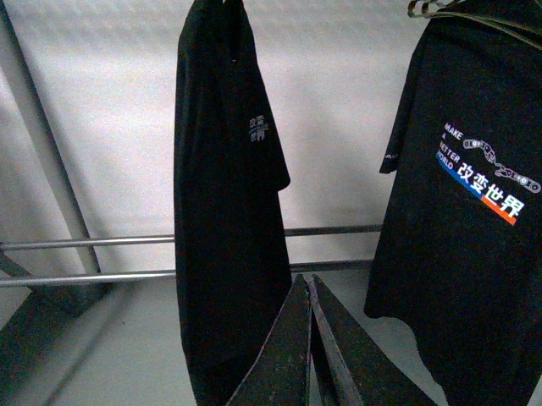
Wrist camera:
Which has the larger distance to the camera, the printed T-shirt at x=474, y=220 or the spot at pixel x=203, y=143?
the printed T-shirt at x=474, y=220

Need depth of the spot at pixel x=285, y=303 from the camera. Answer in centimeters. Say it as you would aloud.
eight centimetres

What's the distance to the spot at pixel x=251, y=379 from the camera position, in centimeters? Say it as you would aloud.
six centimetres

